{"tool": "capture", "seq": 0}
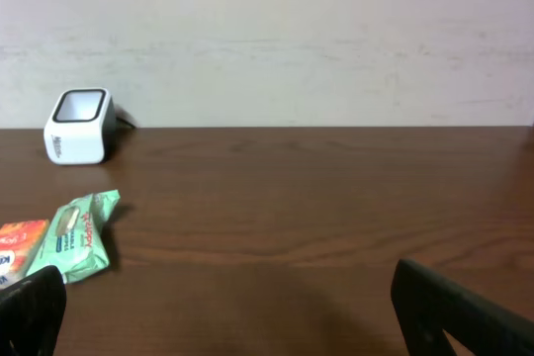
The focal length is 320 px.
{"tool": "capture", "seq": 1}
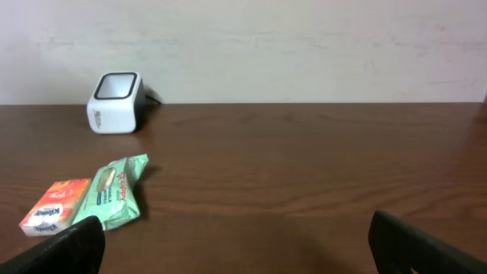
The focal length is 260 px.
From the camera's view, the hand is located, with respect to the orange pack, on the right.
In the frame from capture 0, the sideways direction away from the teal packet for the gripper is right.
